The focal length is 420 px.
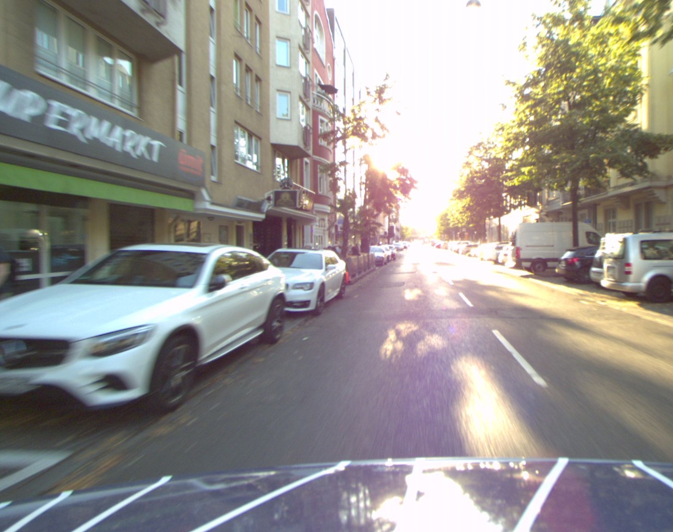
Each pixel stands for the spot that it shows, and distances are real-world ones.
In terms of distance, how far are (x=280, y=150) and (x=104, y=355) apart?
67.5 feet

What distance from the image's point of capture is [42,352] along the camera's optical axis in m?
3.92

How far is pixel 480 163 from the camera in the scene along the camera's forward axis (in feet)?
125

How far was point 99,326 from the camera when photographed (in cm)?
439

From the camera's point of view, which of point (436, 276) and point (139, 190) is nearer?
point (139, 190)

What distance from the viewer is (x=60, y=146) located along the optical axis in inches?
327

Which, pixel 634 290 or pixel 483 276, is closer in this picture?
pixel 634 290

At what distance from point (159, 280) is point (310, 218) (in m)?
19.1

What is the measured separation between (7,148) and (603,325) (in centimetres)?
1093

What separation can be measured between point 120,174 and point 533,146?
679 inches

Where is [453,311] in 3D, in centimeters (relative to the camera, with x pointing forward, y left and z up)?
(1019, -295, -112)

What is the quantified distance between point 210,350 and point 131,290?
1933 millimetres

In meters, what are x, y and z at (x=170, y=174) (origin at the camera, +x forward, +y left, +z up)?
(11.43, 3.93, 2.30)

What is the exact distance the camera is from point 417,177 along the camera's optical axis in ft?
85.7

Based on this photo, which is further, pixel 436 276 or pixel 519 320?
pixel 436 276

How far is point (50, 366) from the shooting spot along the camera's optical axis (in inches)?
158

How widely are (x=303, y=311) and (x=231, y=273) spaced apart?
138 inches

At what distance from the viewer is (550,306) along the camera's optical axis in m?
10.5

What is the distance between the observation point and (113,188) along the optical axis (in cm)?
997

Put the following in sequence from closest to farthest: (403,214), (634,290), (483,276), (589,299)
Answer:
(634,290), (589,299), (483,276), (403,214)

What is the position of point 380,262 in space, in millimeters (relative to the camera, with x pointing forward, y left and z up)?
(30193, -3332, 244)

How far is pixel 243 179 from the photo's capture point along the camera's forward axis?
18896 mm

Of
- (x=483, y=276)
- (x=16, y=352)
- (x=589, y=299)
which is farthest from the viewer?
(x=483, y=276)
